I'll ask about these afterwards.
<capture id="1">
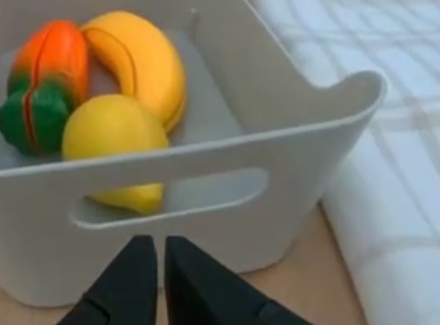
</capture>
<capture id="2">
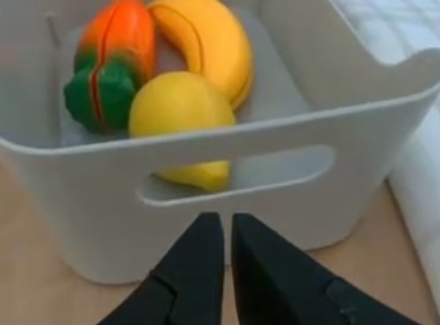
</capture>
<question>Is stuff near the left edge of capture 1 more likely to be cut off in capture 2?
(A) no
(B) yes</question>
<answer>(A) no</answer>
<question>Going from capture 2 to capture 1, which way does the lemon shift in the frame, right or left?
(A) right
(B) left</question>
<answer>(B) left</answer>
